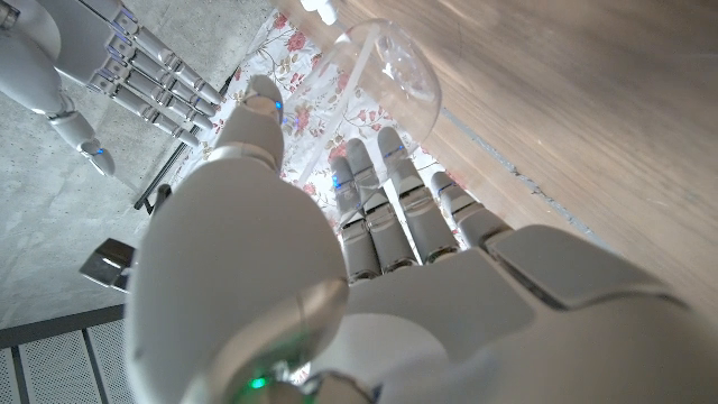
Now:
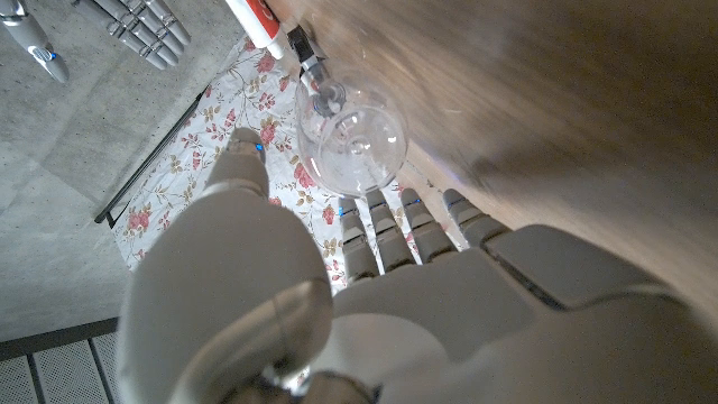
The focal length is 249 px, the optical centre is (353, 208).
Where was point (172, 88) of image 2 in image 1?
[202, 72]
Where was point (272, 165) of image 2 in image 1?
[305, 151]
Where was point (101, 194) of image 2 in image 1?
[139, 181]
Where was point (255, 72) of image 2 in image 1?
[285, 51]
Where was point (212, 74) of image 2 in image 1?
[241, 56]
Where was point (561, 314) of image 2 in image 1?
on the gripper
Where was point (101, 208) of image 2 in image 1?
[139, 194]
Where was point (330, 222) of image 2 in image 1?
hidden
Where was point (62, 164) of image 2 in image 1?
hidden
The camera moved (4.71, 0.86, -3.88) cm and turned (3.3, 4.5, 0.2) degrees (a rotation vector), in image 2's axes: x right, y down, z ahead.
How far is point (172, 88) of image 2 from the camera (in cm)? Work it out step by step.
Match in image 1: (202, 72)
Lens distortion: small, but non-square pixels can throw off triangulation
Estimated depth ≈ 82.9 cm
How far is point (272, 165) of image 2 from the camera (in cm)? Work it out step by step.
Match in image 1: (305, 151)
Lens distortion: small
Corrected for the turn = (305, 151) rotated by (-3.3, -4.5, -0.2) degrees = (285, 165)
Parallax in x = 285 - 272 = 13 px
Pixels from centre = 285 - 353 = -68 px
Depth = (focal length × move right - pixels from centre × move ahead) / parallax = (249 × 4.71 - (-68) × (-3.88)) / 13 = (1172.79 - 263.84) / 13 = 908.95 / 13 = 69.9 cm
